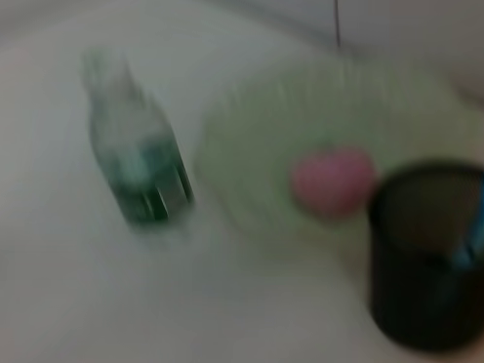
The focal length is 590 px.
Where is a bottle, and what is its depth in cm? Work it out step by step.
Location: (131, 136)
Opposite edges: (93, 147), (168, 122)
Apparent span = sqrt((168 - 93)^2 + (147 - 122)^2) = 79 px
Real span: about 5.6 cm
Depth = focal length * real span / apparent span = 590 * 5.6 / 79 = 41.8 cm
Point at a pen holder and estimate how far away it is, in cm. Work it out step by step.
Location: (432, 304)
Opposite edges: (438, 162), (440, 350)
Apparent span = sqrt((440 - 438)^2 + (350 - 162)^2) = 188 px
Real span: about 11.3 cm
Depth = focal length * real span / apparent span = 590 * 11.3 / 188 = 35.5 cm
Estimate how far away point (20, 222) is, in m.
0.506
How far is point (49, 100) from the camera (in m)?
0.632
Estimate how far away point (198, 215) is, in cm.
47.5
